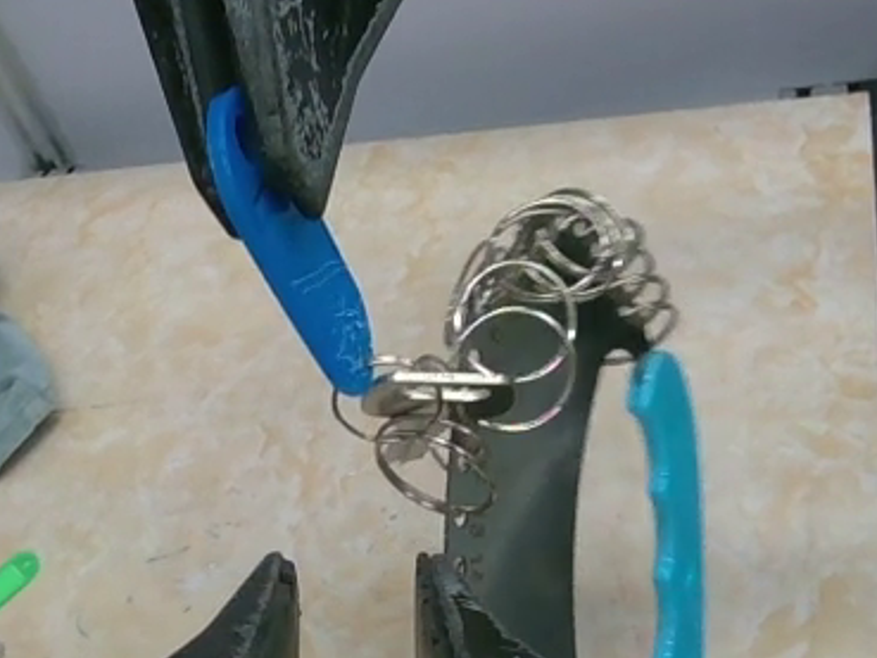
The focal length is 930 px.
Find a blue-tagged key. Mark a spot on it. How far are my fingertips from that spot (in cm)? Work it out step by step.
Where the fingertips would meet: at (357, 580), depth ≈ 14.9 cm
Blue-tagged key: at (295, 250), depth ≈ 12.2 cm
Ahead = object depth - fingertip depth = 12.2 - 14.9 = -2.7 cm
Right of the fingertips ≈ -0.8 cm
Down from the fingertips ≈ -4.7 cm
Straight-line distance = sqrt(ahead^2 + right^2 + down^2) = sqrt((-2.7)^2 + (-0.8)^2 + (-4.7)^2) = 5.5 cm
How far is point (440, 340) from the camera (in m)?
0.53
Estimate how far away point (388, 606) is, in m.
0.42
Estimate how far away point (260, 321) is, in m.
0.59
